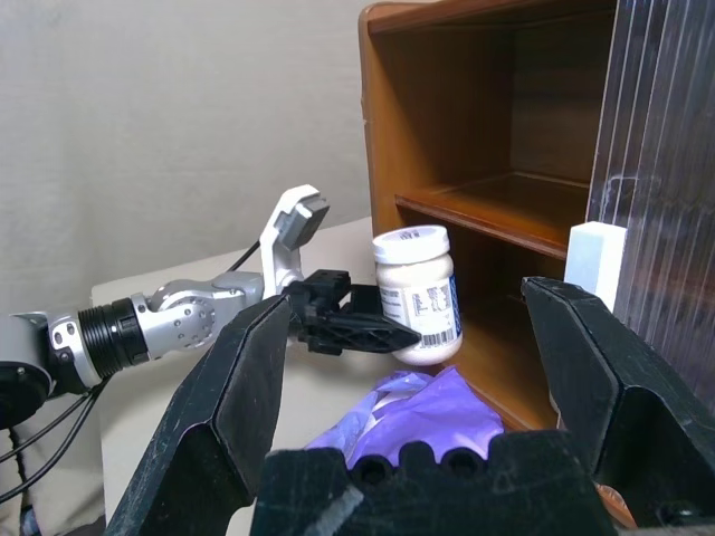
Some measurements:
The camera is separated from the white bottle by 30 centimeters.
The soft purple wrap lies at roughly 27 centimeters from the camera.
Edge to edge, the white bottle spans 5 centimeters.
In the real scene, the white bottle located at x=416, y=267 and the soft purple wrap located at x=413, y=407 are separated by 9 centimeters, point to point.
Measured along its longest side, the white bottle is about 10 centimeters.
